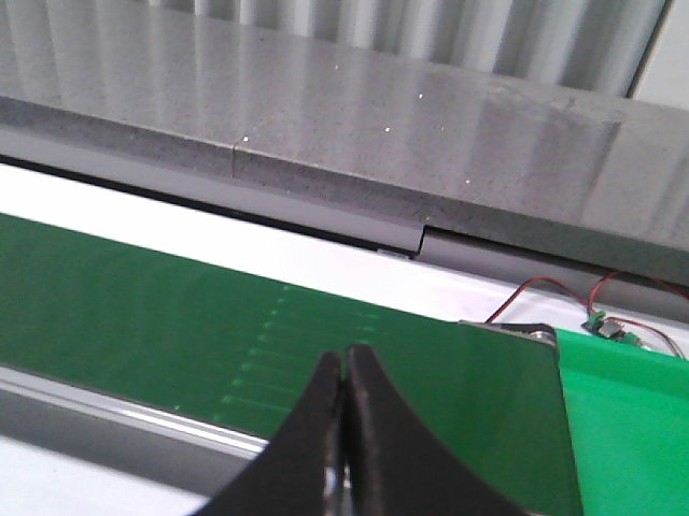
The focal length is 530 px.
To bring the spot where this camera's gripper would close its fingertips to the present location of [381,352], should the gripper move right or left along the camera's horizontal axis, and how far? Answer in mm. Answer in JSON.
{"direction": "right", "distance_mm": 26}

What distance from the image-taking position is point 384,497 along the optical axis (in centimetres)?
6.4

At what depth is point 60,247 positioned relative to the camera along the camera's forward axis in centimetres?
44.4

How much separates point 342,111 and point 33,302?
0.487 meters

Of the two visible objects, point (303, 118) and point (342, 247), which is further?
point (303, 118)

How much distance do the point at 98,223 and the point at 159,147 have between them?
4.28 inches

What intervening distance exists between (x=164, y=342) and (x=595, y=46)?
3.378ft

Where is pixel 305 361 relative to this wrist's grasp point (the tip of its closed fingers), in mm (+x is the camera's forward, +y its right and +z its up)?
(252, -28, -49)

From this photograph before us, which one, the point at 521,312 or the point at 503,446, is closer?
the point at 503,446

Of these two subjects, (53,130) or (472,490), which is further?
(53,130)

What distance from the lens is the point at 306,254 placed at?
23.61 inches

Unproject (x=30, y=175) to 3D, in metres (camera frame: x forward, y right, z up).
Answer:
(0.664, -0.385, 0.087)

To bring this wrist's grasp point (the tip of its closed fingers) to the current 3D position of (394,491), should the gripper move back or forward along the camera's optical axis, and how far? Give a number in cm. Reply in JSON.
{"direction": "back", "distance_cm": 5.2}

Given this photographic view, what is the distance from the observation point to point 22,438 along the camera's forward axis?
0.365 metres

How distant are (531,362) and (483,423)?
77 millimetres

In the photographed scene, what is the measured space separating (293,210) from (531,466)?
1.284 ft

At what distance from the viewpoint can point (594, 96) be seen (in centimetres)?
101.9

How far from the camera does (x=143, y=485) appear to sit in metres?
0.353

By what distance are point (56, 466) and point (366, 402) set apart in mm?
352

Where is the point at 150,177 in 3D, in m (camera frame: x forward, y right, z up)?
(0.641, -0.230, 0.082)

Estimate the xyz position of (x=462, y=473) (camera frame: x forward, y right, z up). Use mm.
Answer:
(69, 16, -29)

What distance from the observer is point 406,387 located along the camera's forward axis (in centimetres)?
36.0

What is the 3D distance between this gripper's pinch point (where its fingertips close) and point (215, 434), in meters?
0.230

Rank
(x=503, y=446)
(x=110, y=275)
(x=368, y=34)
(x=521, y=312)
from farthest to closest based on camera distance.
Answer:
(x=368, y=34) → (x=521, y=312) → (x=110, y=275) → (x=503, y=446)

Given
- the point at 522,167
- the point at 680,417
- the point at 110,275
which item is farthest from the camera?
the point at 522,167

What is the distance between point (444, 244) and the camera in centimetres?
60.8

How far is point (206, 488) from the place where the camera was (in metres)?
0.350
